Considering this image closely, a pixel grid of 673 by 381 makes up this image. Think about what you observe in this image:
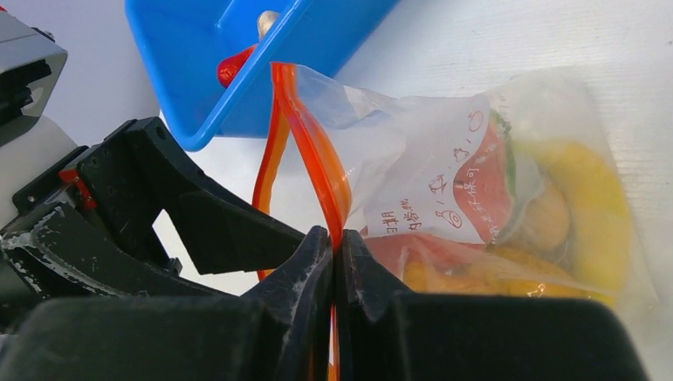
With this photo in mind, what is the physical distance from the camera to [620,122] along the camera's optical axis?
0.275 m

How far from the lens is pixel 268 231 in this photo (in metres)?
0.216

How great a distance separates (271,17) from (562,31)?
0.313 meters

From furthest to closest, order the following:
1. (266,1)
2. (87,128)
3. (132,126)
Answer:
(87,128) > (266,1) > (132,126)

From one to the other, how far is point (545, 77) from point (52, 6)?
676mm

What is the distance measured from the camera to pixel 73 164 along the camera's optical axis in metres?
0.161

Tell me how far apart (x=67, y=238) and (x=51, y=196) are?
3.9 centimetres

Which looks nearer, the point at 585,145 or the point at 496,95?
the point at 585,145

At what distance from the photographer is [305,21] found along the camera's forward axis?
33.5 centimetres

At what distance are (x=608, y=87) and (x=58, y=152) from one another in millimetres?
356

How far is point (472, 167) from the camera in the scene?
0.269 metres

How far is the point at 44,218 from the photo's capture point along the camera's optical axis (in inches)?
5.02

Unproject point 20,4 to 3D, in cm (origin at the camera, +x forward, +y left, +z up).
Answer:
(53.9, 45.2, 26.5)

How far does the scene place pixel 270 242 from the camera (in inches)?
8.66

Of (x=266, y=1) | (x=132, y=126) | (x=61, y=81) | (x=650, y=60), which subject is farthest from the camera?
(x=61, y=81)

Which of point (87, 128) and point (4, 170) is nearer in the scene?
point (4, 170)

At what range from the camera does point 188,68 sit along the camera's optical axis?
1.628ft

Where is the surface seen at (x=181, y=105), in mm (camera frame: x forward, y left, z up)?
(435, 179, 98)

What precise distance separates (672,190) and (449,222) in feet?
0.528

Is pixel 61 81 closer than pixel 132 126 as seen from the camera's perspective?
No

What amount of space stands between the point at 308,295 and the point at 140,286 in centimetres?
9.2

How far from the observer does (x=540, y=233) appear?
28.0 cm

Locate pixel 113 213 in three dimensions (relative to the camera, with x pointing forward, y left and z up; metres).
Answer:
(0.173, 0.103, -0.011)
